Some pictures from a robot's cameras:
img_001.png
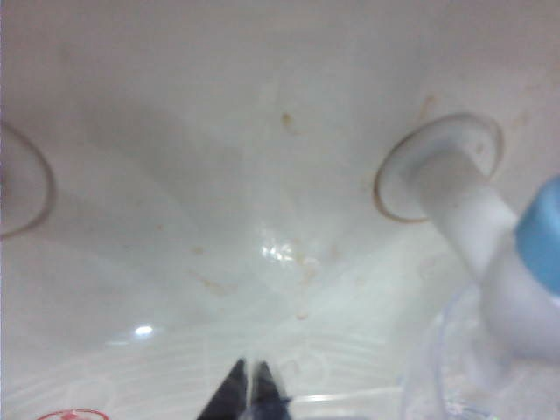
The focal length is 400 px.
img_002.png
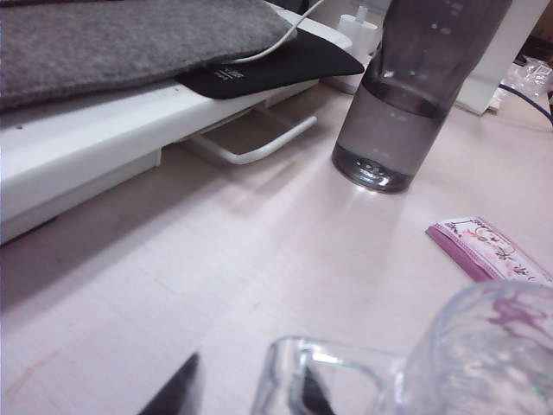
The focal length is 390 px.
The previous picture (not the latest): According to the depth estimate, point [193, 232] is 3.7 inches from the camera.
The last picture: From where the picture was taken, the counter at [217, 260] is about 8.3 inches away.
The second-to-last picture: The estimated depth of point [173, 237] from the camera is 3.7 inches.
